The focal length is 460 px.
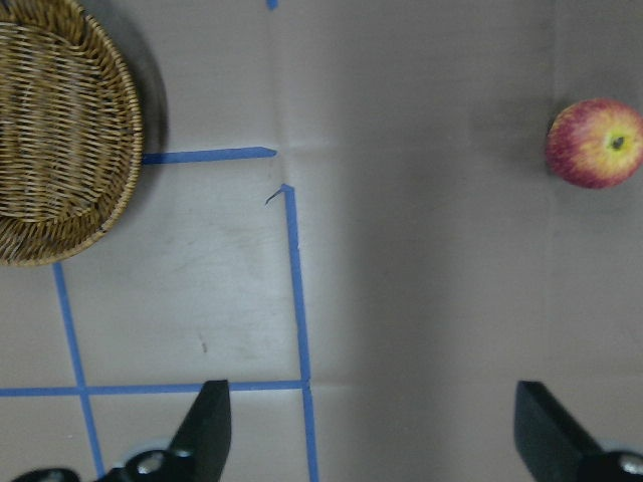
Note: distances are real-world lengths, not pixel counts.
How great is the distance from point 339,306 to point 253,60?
24.2 cm

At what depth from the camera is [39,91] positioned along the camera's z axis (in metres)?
0.42

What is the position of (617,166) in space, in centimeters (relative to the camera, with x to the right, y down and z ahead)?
(22.4, -5.7, 35.6)

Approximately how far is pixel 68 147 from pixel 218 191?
14.2 cm

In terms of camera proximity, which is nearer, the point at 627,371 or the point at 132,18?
the point at 132,18

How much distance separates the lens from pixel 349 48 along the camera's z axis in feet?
1.33

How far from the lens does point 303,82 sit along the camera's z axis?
413mm

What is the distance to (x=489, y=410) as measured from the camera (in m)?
0.47

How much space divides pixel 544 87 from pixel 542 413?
0.36 m

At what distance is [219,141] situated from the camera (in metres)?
0.43

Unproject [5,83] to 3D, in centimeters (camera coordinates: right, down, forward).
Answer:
(-29.0, -14.1, 41.7)

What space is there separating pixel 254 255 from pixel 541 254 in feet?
0.89

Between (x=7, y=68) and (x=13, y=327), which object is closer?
(x=7, y=68)

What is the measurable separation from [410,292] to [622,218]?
0.670 feet

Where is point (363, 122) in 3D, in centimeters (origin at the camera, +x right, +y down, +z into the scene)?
(3.3, -10.6, 41.8)

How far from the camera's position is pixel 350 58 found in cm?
40.7

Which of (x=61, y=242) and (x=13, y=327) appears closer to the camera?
(x=61, y=242)

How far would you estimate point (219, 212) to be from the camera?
44.3 cm

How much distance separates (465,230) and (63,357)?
429 millimetres

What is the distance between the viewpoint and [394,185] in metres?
0.43

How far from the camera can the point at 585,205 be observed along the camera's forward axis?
424mm
